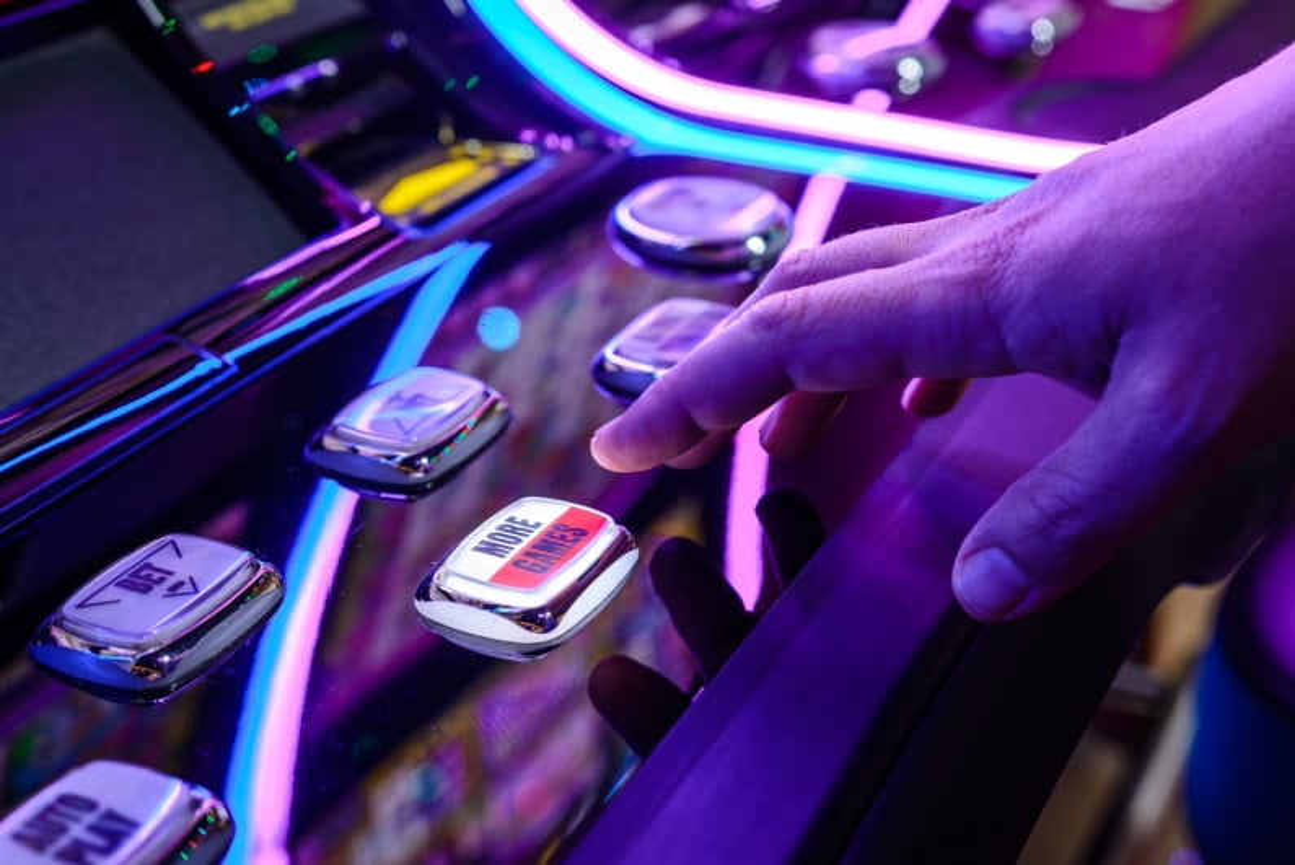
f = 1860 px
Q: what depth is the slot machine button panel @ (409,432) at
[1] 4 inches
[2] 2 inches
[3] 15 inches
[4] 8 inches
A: [3]
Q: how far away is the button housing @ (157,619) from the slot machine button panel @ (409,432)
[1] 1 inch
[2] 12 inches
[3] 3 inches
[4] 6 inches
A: [3]
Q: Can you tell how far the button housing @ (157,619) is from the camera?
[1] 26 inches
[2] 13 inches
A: [2]
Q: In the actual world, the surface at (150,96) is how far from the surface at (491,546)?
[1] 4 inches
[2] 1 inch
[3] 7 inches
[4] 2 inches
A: [3]
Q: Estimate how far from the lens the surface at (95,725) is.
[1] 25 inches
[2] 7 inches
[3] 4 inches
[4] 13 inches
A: [4]
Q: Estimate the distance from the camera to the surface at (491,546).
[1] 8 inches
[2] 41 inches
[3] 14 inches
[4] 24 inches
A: [3]
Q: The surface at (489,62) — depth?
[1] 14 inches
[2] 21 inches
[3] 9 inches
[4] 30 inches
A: [2]
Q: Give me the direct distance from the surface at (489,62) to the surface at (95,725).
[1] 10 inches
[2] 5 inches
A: [1]
